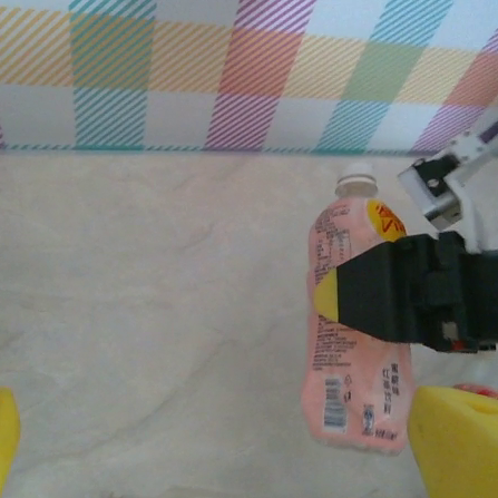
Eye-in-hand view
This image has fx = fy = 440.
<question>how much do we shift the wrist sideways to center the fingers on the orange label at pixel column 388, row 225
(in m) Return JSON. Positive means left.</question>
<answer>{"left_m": -0.12}</answer>
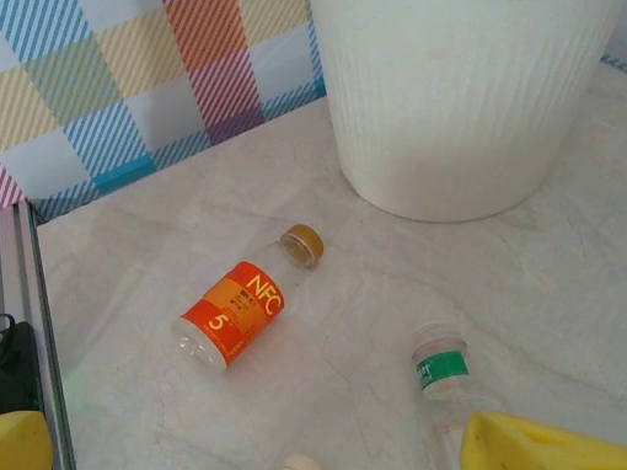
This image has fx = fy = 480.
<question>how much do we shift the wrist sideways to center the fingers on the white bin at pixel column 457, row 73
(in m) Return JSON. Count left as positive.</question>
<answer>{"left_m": -0.14}</answer>
